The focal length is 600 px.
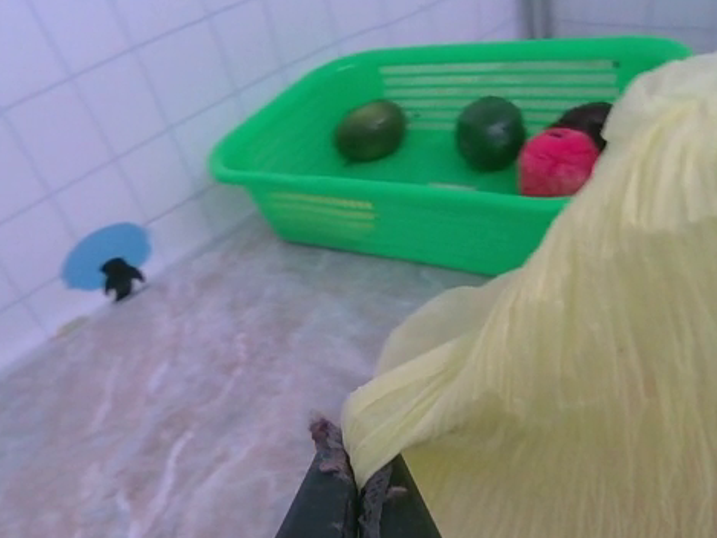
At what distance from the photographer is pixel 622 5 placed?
727 mm

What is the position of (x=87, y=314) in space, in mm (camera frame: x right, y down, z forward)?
(-270, 45, 593)

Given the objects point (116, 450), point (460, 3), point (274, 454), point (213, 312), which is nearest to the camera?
point (274, 454)

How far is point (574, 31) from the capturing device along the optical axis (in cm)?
79.8

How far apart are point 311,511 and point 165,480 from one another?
359 mm

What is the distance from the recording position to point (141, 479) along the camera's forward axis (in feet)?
1.296

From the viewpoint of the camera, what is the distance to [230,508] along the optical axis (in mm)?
361

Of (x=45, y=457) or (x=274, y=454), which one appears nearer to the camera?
(x=274, y=454)

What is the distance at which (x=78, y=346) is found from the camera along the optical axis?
52.8 cm

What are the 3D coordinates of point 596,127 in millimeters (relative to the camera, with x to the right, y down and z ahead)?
(198, -118, 497)

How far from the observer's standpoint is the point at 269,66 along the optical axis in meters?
0.621

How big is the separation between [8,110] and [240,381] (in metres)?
0.301

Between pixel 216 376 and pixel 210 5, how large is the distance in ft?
1.151

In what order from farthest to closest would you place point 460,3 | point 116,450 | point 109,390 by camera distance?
point 460,3
point 109,390
point 116,450

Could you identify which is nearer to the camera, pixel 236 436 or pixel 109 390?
pixel 236 436

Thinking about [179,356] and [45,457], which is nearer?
[45,457]

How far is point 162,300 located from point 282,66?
0.275 m

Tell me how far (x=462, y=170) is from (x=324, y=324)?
8.74 inches

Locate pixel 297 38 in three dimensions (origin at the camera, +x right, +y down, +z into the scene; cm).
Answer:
(-6.5, -24.4, 62.9)

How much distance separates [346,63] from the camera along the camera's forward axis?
0.653 meters

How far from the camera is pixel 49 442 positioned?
0.442 metres

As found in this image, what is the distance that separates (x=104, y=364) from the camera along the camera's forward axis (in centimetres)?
49.9

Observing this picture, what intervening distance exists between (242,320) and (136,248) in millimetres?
176
